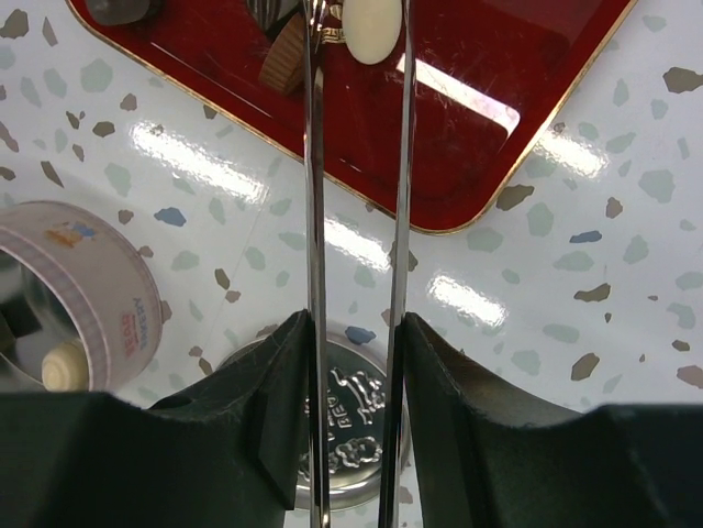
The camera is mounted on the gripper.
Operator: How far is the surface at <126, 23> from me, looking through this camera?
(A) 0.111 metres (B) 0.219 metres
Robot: (B)
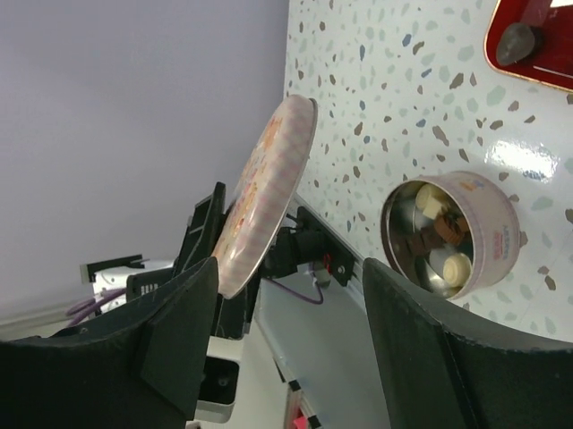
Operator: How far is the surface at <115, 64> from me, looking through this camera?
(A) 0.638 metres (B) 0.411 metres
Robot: (A)
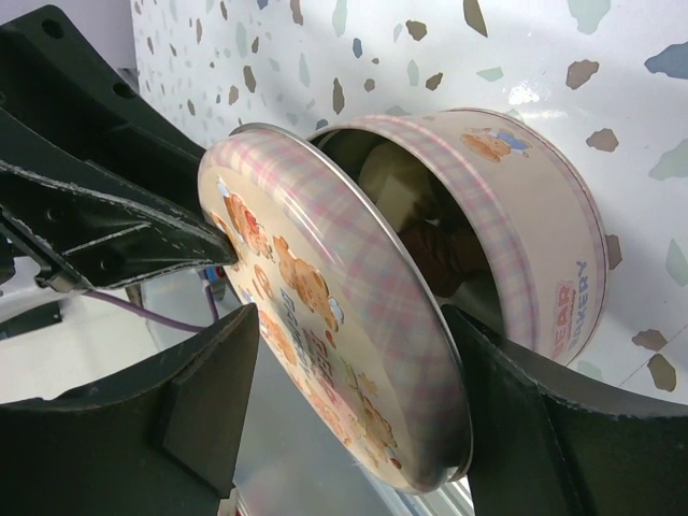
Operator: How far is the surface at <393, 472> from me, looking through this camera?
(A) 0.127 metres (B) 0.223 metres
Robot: (A)
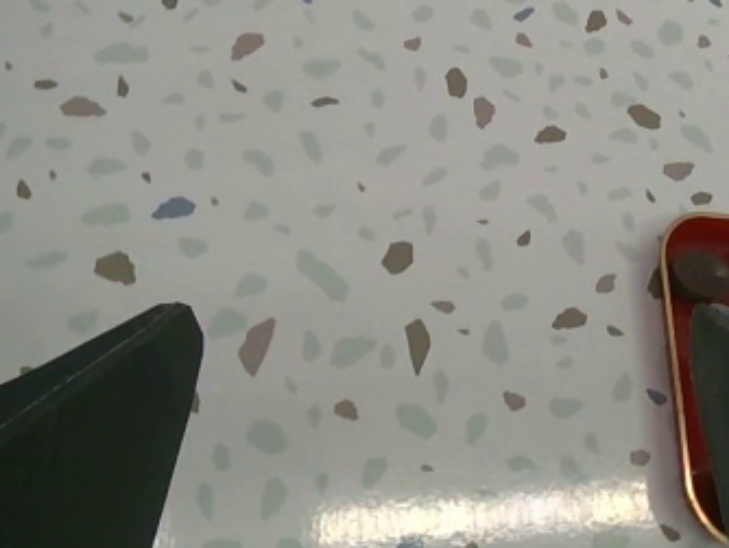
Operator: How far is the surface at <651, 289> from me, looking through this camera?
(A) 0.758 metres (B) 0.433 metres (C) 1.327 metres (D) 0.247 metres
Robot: (B)
